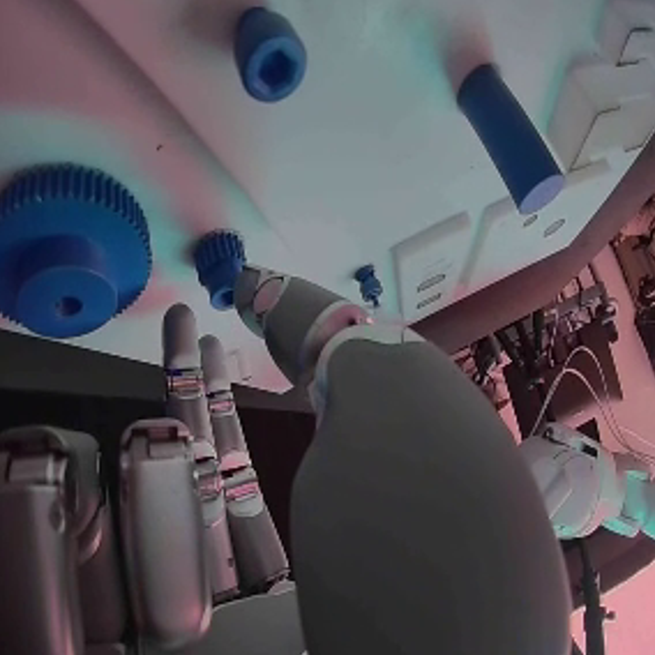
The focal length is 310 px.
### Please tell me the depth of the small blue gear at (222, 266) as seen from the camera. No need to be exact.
0.12 m.

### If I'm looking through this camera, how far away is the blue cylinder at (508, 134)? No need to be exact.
0.08 m.

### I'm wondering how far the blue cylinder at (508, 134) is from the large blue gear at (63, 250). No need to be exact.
0.13 m.

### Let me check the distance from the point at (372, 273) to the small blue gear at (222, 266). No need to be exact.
0.11 m.

